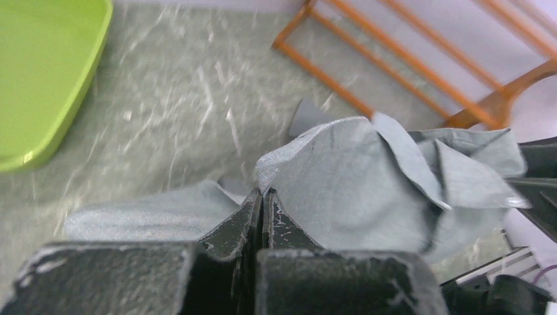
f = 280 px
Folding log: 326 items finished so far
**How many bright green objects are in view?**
Just one

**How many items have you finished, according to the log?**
326 items

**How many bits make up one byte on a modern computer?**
Eight bits

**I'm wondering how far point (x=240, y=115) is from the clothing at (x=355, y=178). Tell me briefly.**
As the crow flies, the clothing at (x=355, y=178) to point (x=240, y=115) is 36.8 cm.

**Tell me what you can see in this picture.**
A piece of grey cloth lies in front of dark gripper fingers on a grey patterned surface, with an orange-brown slatted frame behind it.

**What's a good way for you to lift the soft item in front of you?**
Pinch it firmly by an edge and lift slowly so that it can hang loose without snagging.

